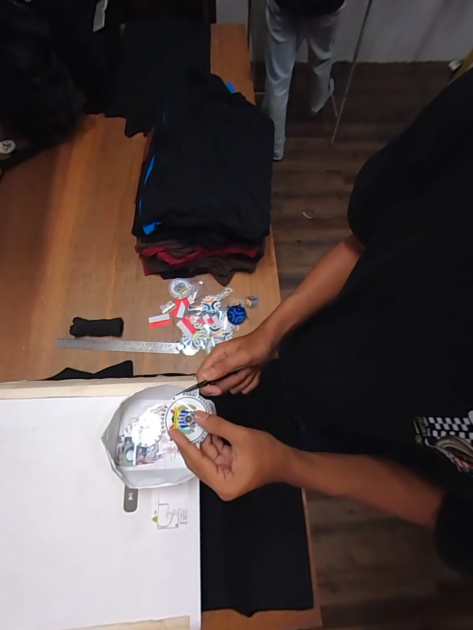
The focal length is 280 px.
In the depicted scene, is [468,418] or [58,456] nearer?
[468,418]

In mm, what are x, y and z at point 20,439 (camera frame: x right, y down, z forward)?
(-400, 230, 522)

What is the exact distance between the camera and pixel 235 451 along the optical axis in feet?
1.110

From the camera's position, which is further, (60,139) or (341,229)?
(341,229)

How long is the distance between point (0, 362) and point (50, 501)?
16.89 inches

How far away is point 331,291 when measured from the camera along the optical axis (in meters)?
0.460

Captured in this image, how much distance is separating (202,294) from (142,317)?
17.8 centimetres

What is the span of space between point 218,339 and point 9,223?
0.724 metres

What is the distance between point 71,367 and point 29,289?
0.931 feet

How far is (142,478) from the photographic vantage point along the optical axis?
47.5cm

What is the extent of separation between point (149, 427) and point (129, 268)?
0.472m

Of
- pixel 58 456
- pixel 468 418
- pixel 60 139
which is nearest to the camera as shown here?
pixel 468 418

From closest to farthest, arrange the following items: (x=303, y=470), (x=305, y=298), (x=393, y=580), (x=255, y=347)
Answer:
(x=303, y=470), (x=255, y=347), (x=305, y=298), (x=393, y=580)

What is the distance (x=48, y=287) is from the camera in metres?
0.816

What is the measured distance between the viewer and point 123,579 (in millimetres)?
465

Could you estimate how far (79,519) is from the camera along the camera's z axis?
0.489 meters

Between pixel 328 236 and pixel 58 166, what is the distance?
147.8cm

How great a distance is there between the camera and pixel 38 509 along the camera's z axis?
49.2 cm

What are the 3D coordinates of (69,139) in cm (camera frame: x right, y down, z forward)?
(-58.0, -61.1, 98.1)

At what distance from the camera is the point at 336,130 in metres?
2.140

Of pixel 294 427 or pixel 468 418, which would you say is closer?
pixel 468 418

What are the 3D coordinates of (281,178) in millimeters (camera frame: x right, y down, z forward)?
(306, -937, 1934)

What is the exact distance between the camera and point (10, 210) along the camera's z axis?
0.855 metres
